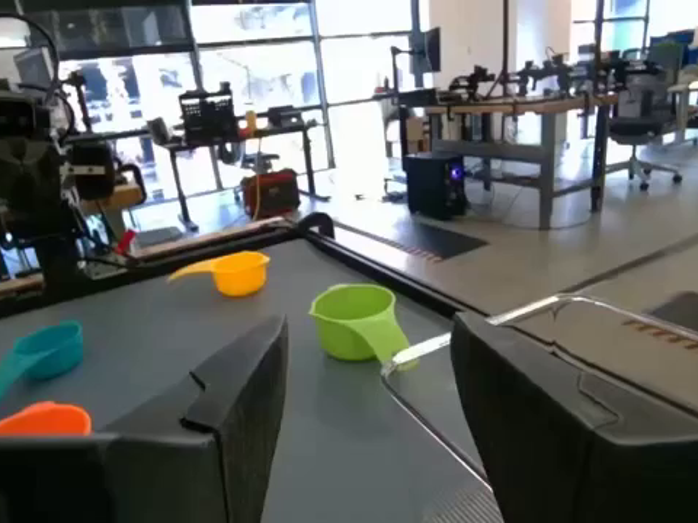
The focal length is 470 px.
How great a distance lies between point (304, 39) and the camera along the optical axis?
4.51 m

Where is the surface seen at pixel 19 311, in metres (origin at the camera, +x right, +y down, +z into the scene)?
(-0.449, 0.068, 0.632)

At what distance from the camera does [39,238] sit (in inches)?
24.79

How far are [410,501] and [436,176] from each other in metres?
3.90

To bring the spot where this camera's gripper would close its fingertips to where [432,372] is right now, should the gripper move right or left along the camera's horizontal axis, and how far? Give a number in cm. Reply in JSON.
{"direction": "right", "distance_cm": 6.4}

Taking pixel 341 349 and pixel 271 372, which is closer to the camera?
pixel 271 372

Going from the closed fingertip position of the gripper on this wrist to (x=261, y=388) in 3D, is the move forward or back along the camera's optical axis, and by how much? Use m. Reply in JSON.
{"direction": "back", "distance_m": 0.030}

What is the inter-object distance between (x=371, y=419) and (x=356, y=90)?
4.76 metres

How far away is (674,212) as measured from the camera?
362.5 centimetres

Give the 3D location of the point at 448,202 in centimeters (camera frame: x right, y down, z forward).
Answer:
(84.2, -50.0, 407.8)

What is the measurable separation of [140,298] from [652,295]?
2.65m

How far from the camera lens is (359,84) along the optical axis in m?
4.75

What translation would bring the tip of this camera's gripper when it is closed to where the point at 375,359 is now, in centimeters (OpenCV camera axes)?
(1.7, 7.1, 32.9)

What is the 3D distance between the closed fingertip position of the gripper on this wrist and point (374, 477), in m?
0.23

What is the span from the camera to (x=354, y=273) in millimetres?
634

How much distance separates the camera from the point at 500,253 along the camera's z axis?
10.530 feet

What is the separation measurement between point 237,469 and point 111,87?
15.685ft

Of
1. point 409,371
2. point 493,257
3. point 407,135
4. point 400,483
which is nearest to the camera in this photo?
point 400,483

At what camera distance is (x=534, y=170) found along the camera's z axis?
3.99m

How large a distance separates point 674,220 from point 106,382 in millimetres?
3988

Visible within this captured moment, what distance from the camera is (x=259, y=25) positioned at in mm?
4370

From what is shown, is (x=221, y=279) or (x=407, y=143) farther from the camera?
(x=407, y=143)

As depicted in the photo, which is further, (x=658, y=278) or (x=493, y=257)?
(x=493, y=257)

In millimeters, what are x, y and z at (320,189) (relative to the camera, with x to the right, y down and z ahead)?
(-302, -756, 5016)

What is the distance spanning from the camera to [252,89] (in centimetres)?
445.9

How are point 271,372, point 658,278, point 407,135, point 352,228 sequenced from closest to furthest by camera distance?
point 271,372
point 658,278
point 352,228
point 407,135

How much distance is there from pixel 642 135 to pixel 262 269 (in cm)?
433.4
